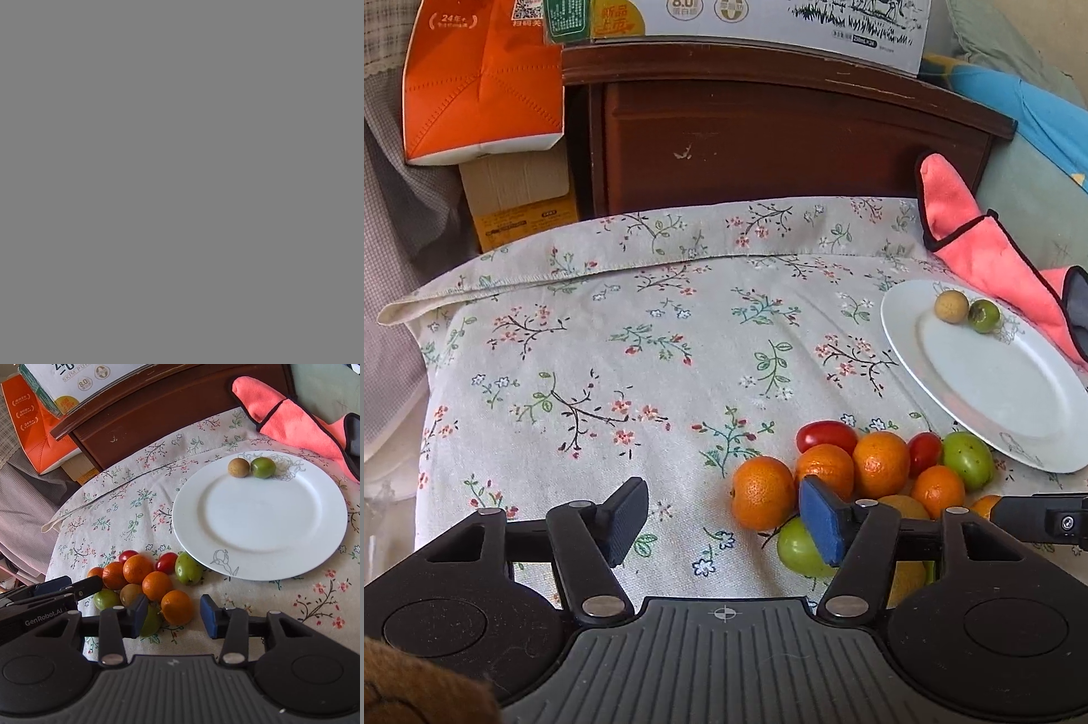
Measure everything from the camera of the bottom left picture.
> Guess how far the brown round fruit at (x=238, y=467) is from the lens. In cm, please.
24.4 cm
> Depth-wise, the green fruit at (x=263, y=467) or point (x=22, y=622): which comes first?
Point (x=22, y=622)
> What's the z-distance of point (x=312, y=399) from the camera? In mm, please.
255 mm
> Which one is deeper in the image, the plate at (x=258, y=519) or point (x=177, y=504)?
Point (x=177, y=504)
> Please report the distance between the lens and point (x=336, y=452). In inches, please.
7.8 in
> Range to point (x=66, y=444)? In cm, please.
41.3 cm
